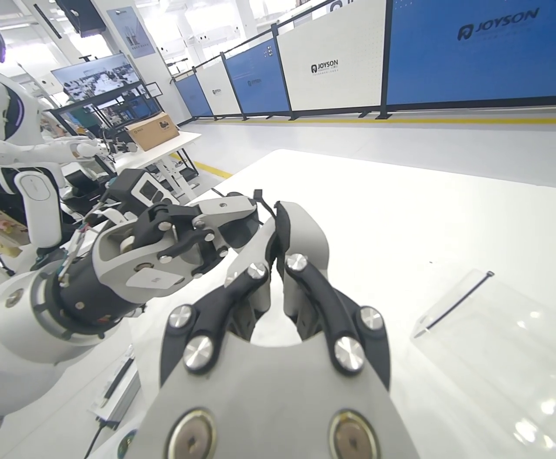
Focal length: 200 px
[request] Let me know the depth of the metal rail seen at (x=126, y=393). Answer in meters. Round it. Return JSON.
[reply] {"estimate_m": 0.75}
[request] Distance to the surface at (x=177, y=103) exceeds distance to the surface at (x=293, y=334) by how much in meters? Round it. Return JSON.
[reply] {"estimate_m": 3.95}
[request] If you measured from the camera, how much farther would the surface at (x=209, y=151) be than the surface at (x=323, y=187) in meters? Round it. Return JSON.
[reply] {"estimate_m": 2.44}
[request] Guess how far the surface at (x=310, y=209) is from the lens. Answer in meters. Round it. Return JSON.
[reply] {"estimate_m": 0.41}
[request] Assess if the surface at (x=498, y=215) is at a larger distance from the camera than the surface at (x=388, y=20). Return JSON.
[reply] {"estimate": false}
